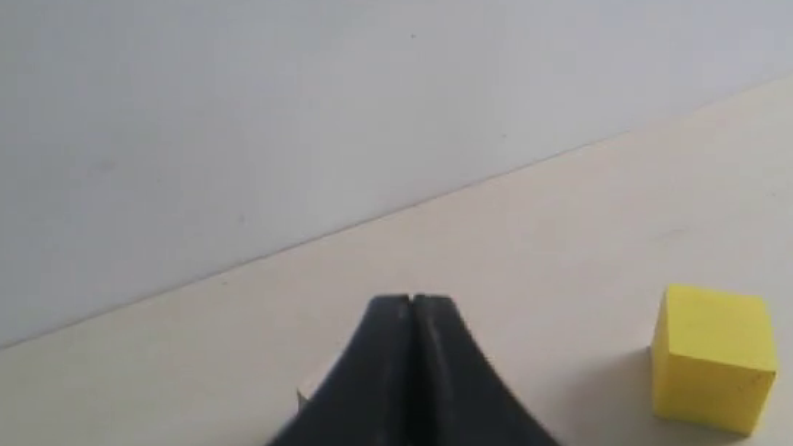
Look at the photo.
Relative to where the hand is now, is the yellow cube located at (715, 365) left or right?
right
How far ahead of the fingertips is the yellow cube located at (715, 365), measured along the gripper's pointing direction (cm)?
approximately 25.4cm
